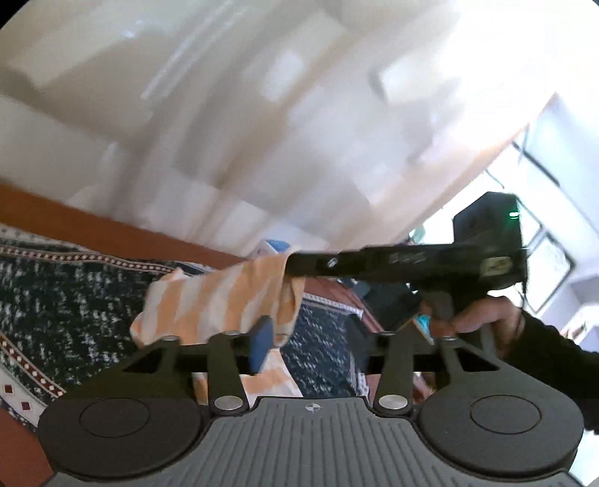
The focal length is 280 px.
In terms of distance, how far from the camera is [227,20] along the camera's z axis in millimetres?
253

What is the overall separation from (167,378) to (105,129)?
1.209ft

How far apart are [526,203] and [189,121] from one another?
3.44m

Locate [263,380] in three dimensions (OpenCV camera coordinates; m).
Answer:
(-0.063, 0.171, 0.352)

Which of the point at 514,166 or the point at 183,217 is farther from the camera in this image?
the point at 514,166

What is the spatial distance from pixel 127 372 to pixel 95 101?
0.35 meters

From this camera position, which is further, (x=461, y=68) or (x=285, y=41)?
(x=461, y=68)

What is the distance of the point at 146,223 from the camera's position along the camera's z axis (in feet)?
1.42

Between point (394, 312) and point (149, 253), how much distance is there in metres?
1.89

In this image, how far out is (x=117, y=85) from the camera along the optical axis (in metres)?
0.24

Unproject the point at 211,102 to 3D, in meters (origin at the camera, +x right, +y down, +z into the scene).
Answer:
(-0.139, -0.216, 0.343)

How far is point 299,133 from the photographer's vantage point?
477 mm

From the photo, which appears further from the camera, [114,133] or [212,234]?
[212,234]

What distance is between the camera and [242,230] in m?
0.60

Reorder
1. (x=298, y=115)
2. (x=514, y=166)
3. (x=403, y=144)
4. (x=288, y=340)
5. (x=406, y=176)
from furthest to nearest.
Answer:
(x=514, y=166) > (x=406, y=176) > (x=403, y=144) > (x=288, y=340) > (x=298, y=115)

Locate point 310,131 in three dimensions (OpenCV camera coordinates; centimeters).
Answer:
(0.2, -22.5, 48.4)

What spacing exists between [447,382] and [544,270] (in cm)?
360.2

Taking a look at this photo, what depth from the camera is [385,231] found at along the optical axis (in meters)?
0.91

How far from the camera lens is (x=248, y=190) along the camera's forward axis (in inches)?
20.52

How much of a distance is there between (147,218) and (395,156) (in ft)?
1.93

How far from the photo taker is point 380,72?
442 millimetres

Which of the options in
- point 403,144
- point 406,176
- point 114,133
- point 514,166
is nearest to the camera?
point 114,133

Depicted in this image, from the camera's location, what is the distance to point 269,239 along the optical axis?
68.0 cm
